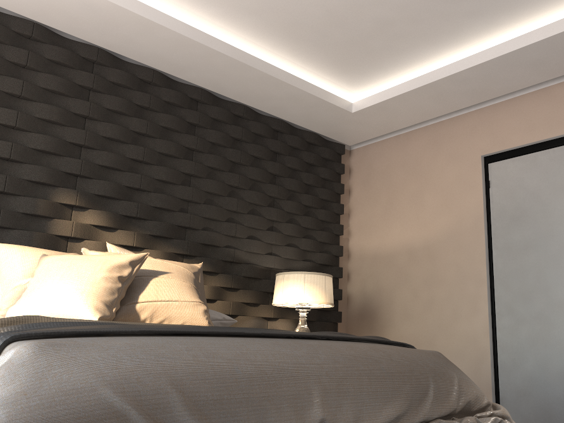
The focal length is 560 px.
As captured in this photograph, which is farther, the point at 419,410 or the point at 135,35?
the point at 135,35

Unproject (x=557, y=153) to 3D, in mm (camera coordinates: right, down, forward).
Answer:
(2005, -424, 3856)

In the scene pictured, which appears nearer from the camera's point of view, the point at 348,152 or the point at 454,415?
the point at 454,415

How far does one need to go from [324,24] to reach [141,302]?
219 cm

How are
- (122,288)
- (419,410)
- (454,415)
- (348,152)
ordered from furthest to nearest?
(348,152) > (122,288) > (454,415) > (419,410)

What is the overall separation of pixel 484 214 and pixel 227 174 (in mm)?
2035

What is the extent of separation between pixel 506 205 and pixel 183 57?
261cm

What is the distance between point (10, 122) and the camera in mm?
3451

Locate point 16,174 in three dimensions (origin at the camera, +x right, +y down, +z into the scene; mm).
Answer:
(-1549, -220, 3458)

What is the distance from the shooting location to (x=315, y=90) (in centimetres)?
439

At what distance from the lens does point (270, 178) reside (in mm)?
4721

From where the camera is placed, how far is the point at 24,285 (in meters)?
2.72

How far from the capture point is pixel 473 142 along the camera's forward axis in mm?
4390

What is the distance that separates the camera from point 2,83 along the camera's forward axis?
348 centimetres

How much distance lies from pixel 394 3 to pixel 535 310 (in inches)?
91.1

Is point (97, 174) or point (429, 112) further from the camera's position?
point (429, 112)

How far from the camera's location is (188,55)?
3916mm

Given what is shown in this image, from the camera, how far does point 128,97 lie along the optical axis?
399cm

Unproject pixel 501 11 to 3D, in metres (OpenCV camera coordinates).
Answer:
(1.40, -1.28, 3.42)

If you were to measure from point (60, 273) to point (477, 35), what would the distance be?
9.74 feet

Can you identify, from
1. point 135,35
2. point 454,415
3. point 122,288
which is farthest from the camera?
point 135,35

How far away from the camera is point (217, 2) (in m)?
3.59

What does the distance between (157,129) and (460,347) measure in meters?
2.77
